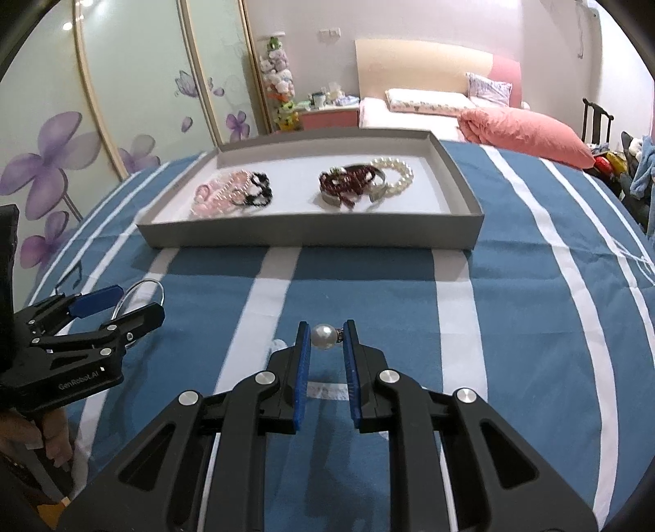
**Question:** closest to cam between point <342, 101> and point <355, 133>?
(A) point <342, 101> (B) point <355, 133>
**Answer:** (B)

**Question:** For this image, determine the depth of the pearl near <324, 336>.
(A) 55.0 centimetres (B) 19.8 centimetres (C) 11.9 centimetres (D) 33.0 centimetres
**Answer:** (C)

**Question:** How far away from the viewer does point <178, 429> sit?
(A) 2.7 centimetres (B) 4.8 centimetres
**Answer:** (B)

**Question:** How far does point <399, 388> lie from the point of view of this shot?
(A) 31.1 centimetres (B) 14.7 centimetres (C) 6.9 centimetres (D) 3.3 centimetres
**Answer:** (C)

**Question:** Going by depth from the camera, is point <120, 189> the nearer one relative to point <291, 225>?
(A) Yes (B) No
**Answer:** (B)

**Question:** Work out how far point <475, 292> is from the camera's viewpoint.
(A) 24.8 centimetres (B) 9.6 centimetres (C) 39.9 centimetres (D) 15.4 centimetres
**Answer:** (D)

